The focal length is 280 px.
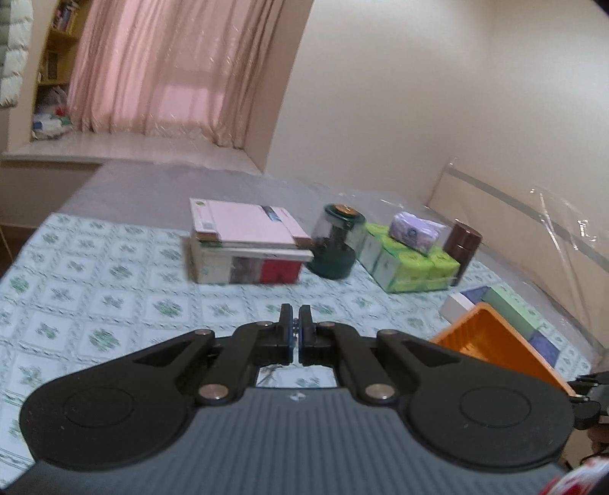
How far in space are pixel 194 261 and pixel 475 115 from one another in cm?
194.1

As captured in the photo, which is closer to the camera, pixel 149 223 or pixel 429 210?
pixel 149 223

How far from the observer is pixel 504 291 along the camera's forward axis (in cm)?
62.4

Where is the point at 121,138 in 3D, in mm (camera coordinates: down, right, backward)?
(-654, -1112, -1461)

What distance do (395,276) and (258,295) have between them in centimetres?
33.0

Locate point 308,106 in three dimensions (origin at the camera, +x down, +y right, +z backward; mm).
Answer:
(-656, 56, -1269)

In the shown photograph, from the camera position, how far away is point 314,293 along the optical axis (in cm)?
58.9

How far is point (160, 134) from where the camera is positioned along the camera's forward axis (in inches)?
67.46

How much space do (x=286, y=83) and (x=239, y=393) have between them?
1.39 metres

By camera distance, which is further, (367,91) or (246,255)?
(367,91)

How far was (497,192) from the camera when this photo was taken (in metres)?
1.36

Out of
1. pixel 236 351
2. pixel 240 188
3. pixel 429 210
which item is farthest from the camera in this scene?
pixel 429 210

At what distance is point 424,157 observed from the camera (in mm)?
1630

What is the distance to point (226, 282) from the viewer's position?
537 mm

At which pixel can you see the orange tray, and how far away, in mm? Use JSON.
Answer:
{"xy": [491, 345], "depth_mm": 388}

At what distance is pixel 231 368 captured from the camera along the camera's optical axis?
0.231 ft

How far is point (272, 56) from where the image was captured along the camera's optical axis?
1.49 meters

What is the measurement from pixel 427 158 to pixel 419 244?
1.19m
